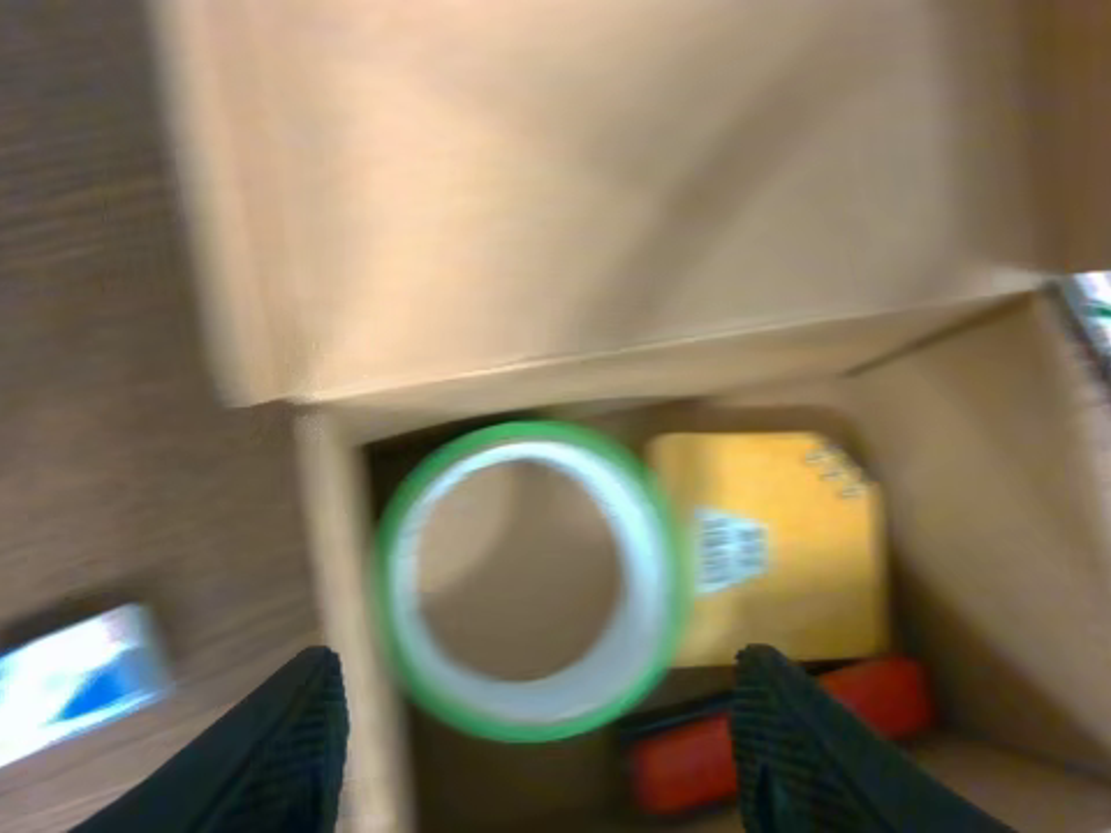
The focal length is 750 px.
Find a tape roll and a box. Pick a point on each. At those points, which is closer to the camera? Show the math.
Tape roll: pixel (542, 709), depth ≈ 21.4 cm
Box: pixel (677, 216), depth ≈ 17.5 cm
Depths: 17.5 < 21.4
Closer: box
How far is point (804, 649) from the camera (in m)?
0.26
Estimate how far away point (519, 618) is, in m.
0.26
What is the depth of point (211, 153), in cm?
14.2
